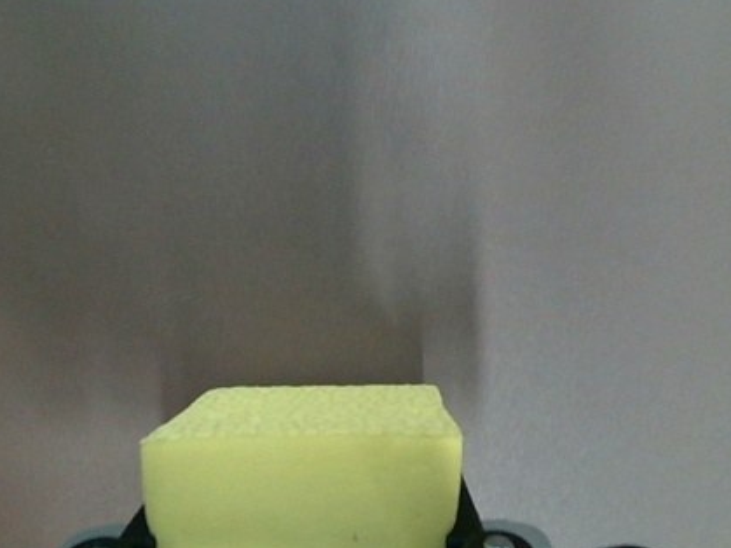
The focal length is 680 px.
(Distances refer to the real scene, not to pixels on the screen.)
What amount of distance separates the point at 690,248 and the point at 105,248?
167 millimetres

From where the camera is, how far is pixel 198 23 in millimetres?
188

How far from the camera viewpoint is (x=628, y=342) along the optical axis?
0.194 meters

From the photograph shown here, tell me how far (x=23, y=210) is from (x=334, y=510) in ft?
0.409

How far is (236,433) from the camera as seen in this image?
0.124m

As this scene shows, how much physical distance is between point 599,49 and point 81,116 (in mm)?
150

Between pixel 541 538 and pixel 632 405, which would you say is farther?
pixel 632 405

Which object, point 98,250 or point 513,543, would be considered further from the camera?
point 98,250

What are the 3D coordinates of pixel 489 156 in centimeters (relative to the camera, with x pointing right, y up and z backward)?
(3.5, 3.4, -19.2)

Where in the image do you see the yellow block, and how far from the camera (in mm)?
(304, 506), 123 mm

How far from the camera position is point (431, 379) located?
19.1 centimetres

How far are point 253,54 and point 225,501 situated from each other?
122 millimetres

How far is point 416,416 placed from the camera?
0.143 meters

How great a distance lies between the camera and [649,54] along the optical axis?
195 mm

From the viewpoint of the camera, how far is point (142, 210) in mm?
187

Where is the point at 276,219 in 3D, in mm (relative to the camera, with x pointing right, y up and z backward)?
(-25, 16, -189)

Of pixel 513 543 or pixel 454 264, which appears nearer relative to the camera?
pixel 513 543

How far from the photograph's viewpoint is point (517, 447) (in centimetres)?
19.3
